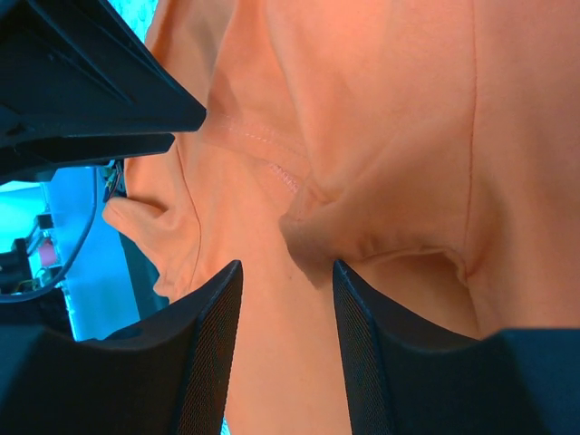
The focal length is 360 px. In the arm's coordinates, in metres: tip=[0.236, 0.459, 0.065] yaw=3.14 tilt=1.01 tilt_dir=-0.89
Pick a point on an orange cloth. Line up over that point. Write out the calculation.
Orange cloth: pixel (395, 138)
Spot straight below the gripper: (312, 260)
Offset right in the picture ≈ 0.031 m
Offset up in the picture ≈ 0.052 m
Picture right, in the arm's axes = (cos(yaw), sin(yaw)) = (cos(3.14), sin(3.14)) = (-1.000, 0.002)
Picture up, in the arm's axes = (-sin(yaw), cos(yaw)) = (-0.002, -1.000)
Move = offset right × picture right + offset up × picture up = 0.031 × (-1.000, 0.002) + 0.052 × (-0.002, -1.000) = (-0.031, -0.052) m
New position = tip + move = (0.236, 0.459) + (-0.031, -0.052) = (0.205, 0.407) m
Length of the move = √((-0.031)² + (-0.052)²) = 0.061 m
Lined up before the move (within 0.02 m)? 0.061 ≥ 0.02, so no
